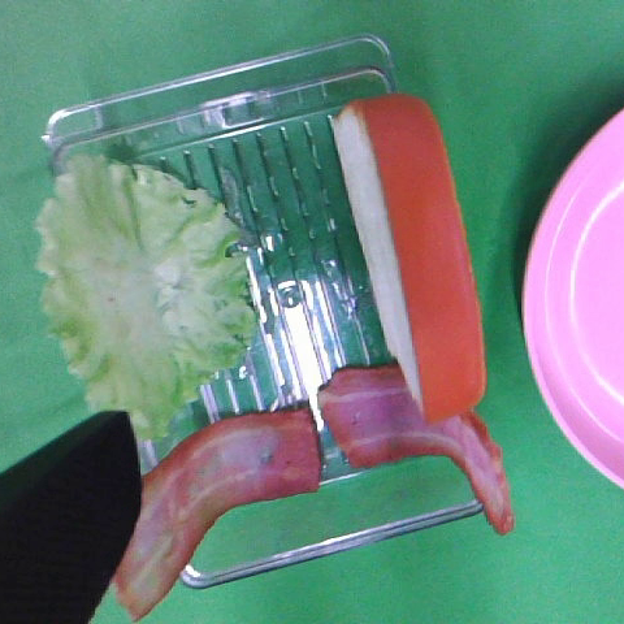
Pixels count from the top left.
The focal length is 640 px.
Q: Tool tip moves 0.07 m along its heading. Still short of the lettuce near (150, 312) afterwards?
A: yep
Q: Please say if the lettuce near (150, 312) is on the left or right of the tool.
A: I'm going with left.
